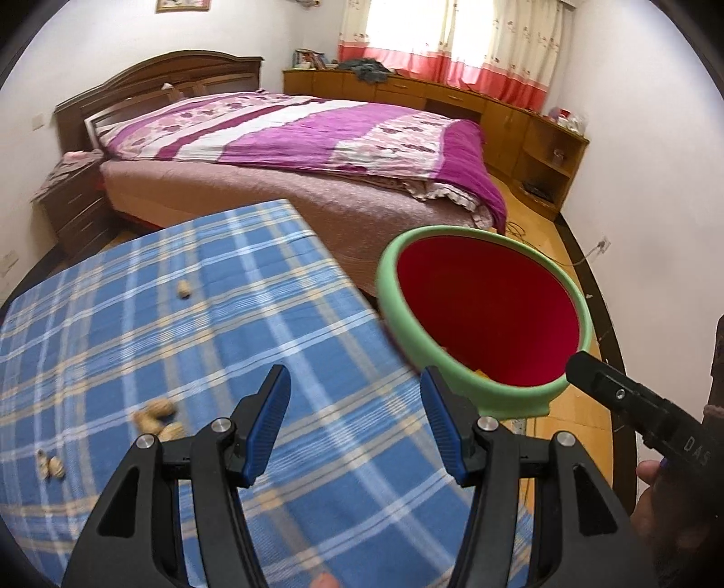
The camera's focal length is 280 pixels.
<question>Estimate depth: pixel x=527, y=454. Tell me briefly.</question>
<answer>From where the picture was taken, pixel x=527, y=454 is about 6.3 cm away.</answer>
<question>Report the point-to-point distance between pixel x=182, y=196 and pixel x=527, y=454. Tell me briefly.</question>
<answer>Straight-line distance, pixel x=182, y=196 to pixel x=527, y=454: 110.7 cm.</answer>
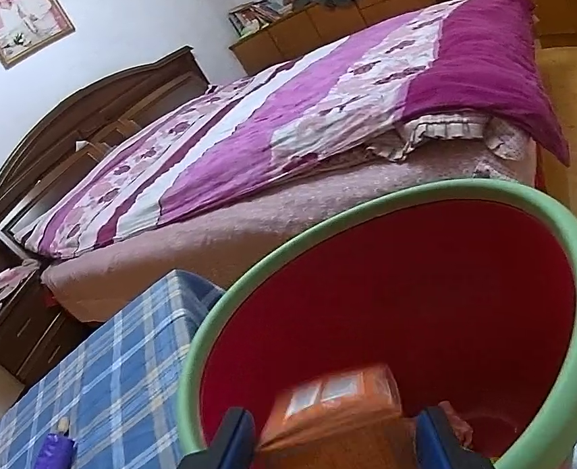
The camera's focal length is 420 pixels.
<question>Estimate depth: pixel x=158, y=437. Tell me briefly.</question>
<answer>From where the picture was taken, pixel x=158, y=437 is about 26.1 cm away.</answer>
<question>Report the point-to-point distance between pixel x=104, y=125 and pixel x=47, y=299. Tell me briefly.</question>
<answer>Straight-line distance, pixel x=104, y=125 to pixel x=47, y=299: 117.3 cm.</answer>
